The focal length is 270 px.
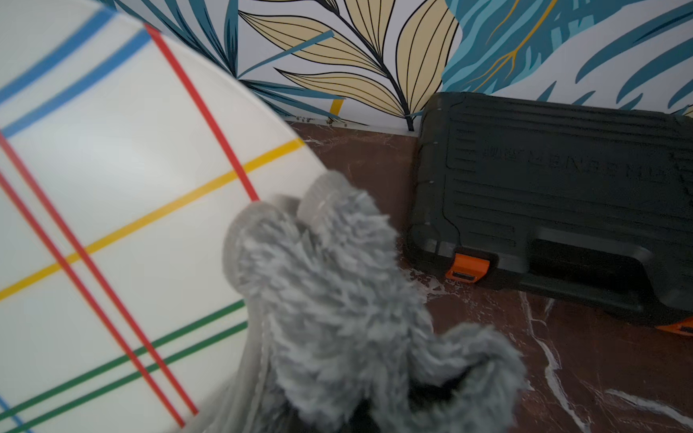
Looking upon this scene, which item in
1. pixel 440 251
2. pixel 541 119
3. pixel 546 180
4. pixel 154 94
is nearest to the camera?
pixel 154 94

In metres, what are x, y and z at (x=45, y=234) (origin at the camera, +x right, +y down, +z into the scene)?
(-0.099, 0.005, 0.081)

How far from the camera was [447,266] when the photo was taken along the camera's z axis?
330mm

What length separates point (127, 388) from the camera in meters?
0.100

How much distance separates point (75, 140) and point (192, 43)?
53.6 centimetres

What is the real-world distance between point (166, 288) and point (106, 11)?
7.8 cm

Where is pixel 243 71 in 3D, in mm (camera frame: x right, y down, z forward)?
(-202, -262, 508)

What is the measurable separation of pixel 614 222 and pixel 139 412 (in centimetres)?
45.0

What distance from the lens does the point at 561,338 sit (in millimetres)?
337

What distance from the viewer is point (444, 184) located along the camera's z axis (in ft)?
1.164

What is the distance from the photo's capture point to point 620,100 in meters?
0.425

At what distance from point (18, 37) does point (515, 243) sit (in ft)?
1.237

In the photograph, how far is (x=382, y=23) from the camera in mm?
402

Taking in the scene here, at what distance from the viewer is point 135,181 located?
0.265 feet

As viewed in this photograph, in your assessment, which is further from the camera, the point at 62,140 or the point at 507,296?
the point at 507,296

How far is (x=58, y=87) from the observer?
7.1 centimetres

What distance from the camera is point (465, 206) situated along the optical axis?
338 millimetres

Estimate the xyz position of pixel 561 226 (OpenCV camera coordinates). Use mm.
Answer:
(242, 11, 322)

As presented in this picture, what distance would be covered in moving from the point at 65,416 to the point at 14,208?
0.085 m

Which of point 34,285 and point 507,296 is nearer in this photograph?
point 34,285

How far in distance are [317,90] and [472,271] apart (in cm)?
39.5

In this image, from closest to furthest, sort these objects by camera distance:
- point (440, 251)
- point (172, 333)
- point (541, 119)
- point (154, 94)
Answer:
point (154, 94) < point (172, 333) < point (440, 251) < point (541, 119)
